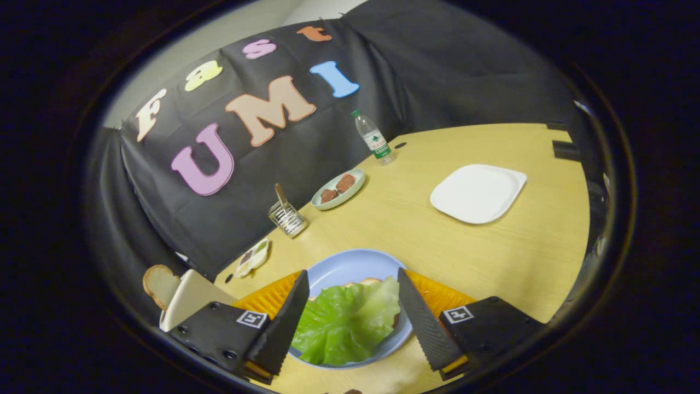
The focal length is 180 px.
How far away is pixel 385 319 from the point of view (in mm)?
124

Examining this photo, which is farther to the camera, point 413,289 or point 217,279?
point 217,279

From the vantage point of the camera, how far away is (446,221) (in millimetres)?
231

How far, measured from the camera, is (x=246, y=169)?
68.4 centimetres

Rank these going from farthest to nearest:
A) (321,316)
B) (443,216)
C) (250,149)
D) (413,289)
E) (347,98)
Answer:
(347,98) → (250,149) → (443,216) → (321,316) → (413,289)

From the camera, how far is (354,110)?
0.850 meters

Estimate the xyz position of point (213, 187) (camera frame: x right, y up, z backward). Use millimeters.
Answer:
(-646, 87, -619)

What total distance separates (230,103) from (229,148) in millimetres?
278

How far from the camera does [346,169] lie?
89.9 cm

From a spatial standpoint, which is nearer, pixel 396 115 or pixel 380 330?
pixel 380 330

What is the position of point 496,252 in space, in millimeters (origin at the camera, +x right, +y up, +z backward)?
(154, -61, -145)

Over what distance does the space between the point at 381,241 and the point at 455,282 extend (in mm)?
148

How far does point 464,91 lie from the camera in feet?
2.217

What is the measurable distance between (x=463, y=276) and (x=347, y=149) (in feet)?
2.793

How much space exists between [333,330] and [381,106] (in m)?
1.097

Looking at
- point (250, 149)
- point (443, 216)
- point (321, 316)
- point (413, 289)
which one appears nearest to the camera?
point (413, 289)

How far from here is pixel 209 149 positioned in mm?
575

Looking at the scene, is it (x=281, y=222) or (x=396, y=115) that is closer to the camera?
(x=281, y=222)

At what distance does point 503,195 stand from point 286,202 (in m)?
0.524

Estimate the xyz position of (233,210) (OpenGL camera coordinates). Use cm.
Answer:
(-55.9, -3.3, -68.1)

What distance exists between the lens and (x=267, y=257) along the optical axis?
469 mm

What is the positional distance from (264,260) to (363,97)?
39.89 inches

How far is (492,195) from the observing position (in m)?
0.203
